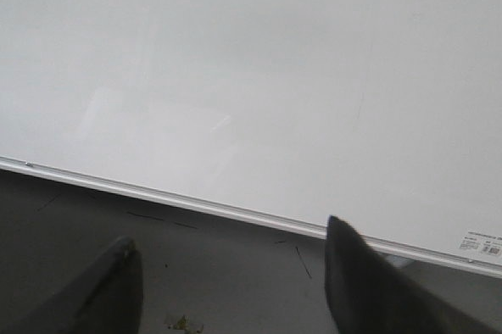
I need the distance between the fingertips and the small label at (483, 246).
a) 1.270 metres
b) 0.744 metres
c) 0.436 metres

c

